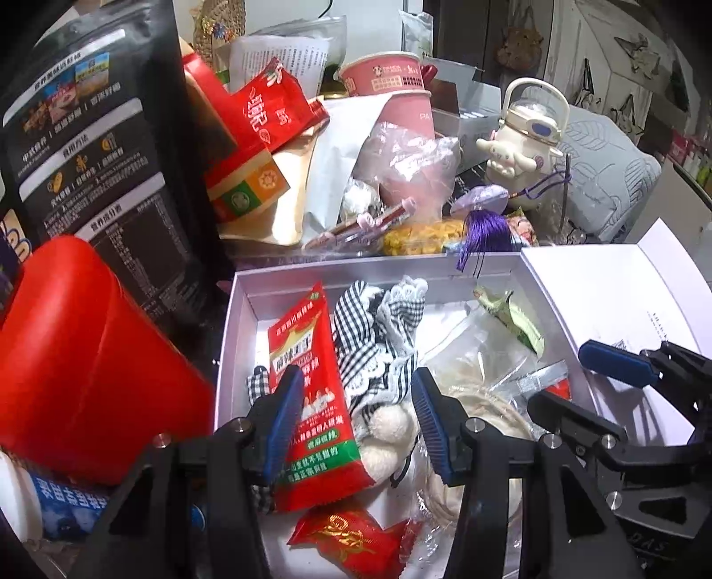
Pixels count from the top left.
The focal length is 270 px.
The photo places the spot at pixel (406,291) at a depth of 178 mm.
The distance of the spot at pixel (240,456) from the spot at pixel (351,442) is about 52 mm.
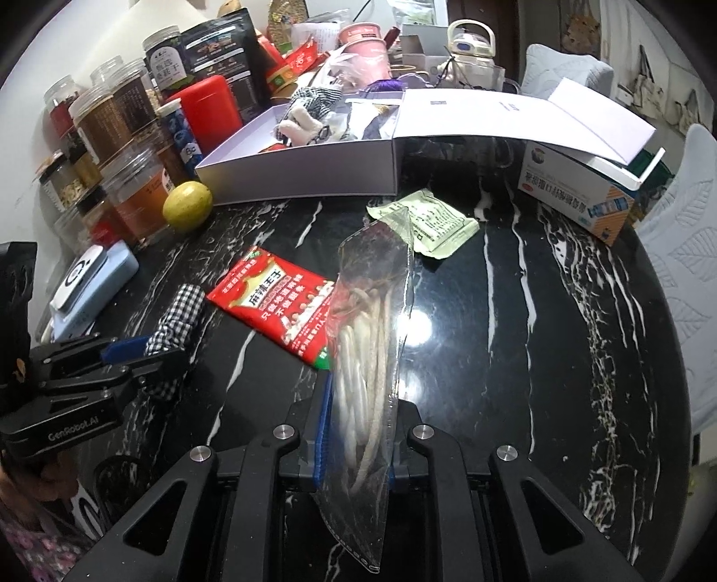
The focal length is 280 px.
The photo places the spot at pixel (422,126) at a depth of 196 mm.
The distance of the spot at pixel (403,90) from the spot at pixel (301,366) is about 410 mm.
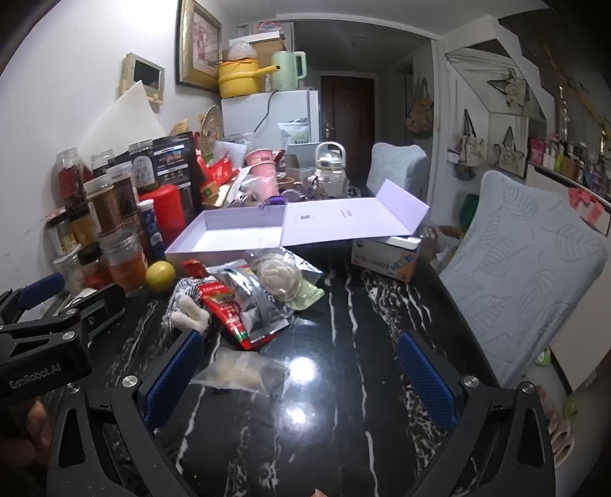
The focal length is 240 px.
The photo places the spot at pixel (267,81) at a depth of 1077 mm.
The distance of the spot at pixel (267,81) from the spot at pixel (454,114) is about 1591 mm.
